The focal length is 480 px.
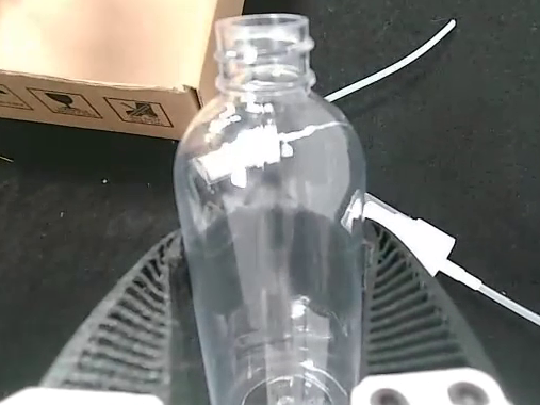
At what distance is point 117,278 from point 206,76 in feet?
0.308

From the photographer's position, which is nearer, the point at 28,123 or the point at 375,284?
the point at 375,284

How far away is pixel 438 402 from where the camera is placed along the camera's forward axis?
0.091 metres

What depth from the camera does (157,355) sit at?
113 millimetres

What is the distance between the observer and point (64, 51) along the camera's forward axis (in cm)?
24.1

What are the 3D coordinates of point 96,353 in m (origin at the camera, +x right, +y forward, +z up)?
(-0.037, 0.108, -0.032)

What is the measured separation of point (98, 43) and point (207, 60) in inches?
3.56

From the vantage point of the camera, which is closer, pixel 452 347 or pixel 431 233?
pixel 452 347

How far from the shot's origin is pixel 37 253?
0.216 m

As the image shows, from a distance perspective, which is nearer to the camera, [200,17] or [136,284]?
[136,284]

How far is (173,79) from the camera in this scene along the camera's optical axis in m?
0.234

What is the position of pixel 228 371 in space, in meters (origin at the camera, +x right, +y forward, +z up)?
(-0.012, 0.140, -0.048)

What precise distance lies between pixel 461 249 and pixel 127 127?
6.14 inches

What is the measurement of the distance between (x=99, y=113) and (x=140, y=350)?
12.6cm

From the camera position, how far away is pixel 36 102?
0.206 metres

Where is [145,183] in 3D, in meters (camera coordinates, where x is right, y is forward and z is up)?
(-0.056, 0.222, 0.009)

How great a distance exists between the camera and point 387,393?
9.4 cm

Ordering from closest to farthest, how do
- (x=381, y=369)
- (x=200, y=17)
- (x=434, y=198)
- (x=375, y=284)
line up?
(x=381, y=369) < (x=375, y=284) < (x=200, y=17) < (x=434, y=198)

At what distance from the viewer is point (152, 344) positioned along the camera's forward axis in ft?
0.378

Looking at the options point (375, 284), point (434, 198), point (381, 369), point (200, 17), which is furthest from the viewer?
point (434, 198)

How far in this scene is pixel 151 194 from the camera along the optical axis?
0.220m

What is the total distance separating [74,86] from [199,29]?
0.169ft

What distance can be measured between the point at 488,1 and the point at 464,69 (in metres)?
0.043
